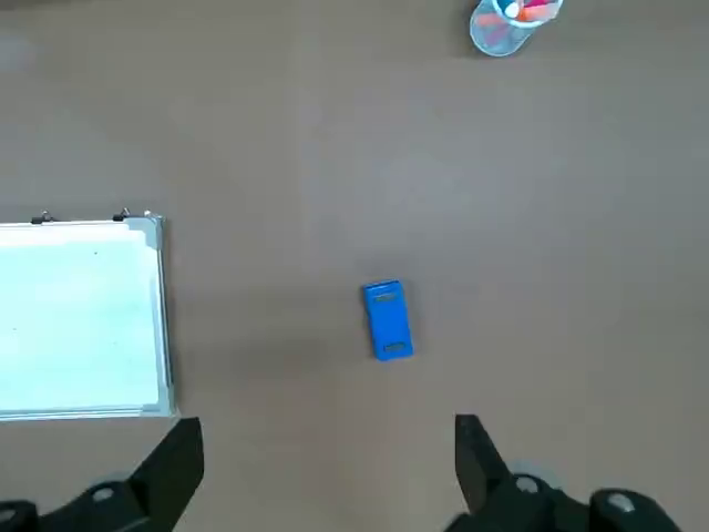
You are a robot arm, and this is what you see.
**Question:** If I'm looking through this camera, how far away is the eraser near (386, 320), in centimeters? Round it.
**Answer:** 60 cm

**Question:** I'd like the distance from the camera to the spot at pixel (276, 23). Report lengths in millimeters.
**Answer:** 599 mm

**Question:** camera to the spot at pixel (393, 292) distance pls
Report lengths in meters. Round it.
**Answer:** 0.60 m

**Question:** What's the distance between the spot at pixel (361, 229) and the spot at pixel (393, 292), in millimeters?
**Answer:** 102 mm

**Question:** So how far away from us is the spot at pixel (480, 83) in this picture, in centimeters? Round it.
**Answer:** 61 cm

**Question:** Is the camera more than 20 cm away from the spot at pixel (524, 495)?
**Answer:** No

